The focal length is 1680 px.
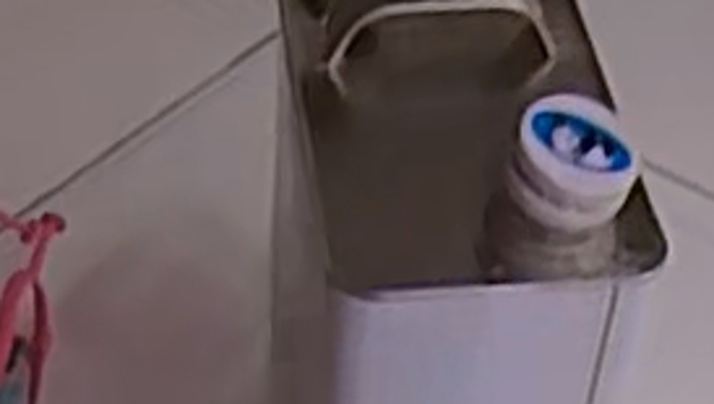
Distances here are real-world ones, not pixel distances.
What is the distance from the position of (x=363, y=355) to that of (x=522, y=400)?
0.05 m

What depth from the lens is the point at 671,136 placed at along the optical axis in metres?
1.08

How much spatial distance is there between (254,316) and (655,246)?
0.28 metres

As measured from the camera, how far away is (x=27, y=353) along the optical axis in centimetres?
73.8

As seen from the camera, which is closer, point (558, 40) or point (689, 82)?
point (558, 40)

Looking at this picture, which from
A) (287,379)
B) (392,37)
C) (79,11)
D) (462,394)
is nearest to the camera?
(462,394)

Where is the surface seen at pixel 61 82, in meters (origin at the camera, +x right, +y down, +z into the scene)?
(-0.192, -0.078, 1.088)

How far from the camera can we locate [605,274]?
1.665 ft

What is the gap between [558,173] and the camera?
0.49 m

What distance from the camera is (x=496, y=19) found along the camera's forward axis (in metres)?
0.58

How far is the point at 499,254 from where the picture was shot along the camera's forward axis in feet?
1.65

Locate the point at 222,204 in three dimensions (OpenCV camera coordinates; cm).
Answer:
(-6.5, 0.1, 81.9)

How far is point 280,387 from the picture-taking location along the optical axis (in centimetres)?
73.9

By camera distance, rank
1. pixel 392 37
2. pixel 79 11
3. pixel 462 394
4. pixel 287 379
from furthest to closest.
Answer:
pixel 79 11, pixel 287 379, pixel 392 37, pixel 462 394

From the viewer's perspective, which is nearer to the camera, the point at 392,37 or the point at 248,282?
the point at 392,37

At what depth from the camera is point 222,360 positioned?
0.76m

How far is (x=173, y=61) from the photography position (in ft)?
3.50

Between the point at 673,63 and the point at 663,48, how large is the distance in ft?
0.04

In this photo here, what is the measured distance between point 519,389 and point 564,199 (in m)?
0.07

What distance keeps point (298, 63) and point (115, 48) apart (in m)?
0.53

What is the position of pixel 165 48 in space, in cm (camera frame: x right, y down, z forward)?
(-12.2, -9.7, 107.1)

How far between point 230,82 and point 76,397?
0.21m
